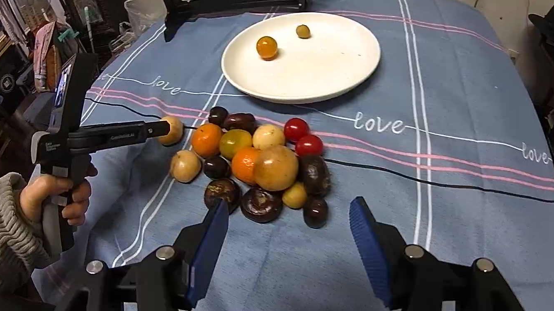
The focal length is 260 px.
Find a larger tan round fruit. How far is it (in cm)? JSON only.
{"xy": [276, 165], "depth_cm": 23.5}
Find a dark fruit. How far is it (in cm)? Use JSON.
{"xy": [262, 206], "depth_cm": 25.1}
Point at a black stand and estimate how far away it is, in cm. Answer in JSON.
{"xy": [227, 3], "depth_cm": 53.7}
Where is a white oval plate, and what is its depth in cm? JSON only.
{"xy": [319, 68], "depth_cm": 39.4}
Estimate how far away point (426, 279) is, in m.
0.06
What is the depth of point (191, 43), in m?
0.51
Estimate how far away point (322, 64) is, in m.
0.40
